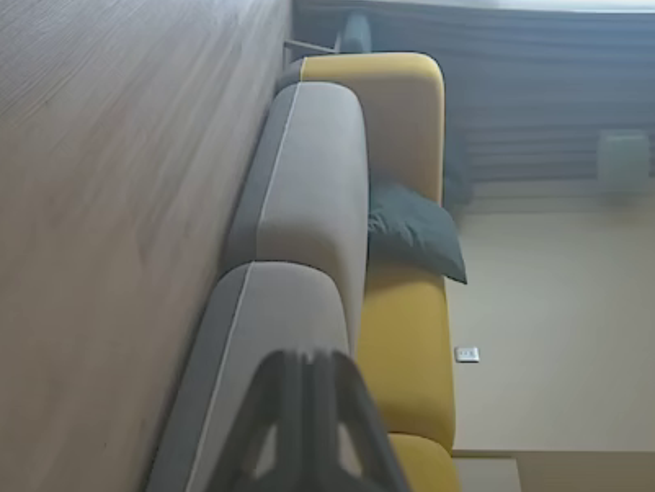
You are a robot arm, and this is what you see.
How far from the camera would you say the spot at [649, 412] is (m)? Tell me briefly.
The spot at [649, 412] is at a depth of 2.778 m.
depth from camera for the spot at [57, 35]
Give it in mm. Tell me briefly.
In this image, the depth of the spot at [57, 35] is roughly 1175 mm.
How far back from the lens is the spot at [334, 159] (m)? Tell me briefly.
The range from the camera to the spot at [334, 159] is 2.460 m.
